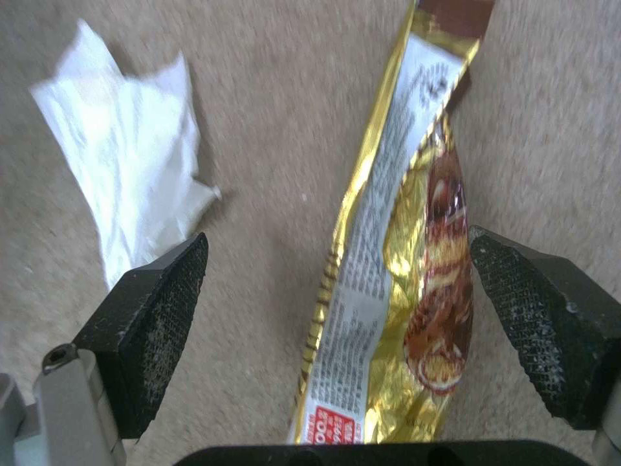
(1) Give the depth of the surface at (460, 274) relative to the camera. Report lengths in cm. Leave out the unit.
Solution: 13.8
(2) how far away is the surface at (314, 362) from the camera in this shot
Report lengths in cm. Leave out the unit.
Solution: 15.2
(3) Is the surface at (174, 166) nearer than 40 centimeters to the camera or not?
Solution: Yes.
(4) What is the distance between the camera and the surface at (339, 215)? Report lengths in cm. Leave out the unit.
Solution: 15.4
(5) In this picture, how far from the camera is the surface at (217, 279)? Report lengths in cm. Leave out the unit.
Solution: 17.1
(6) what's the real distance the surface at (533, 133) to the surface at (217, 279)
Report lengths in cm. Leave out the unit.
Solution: 17.4
